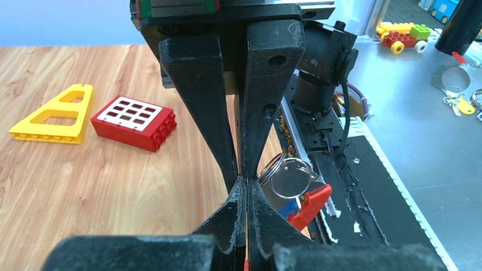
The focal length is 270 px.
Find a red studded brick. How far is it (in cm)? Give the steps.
Location: (133, 122)
Edges: (98, 113), (170, 132)
Size in the image = √((170 − 98)² + (132 − 113)²) = 74 px
True size ≈ 10.3 cm
Distance from the camera = focal length × true size ÷ size in the image = 270 × 10.3 ÷ 74 = 37.6 cm
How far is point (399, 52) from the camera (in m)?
0.640
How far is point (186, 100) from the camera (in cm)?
12.2
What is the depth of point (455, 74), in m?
0.583
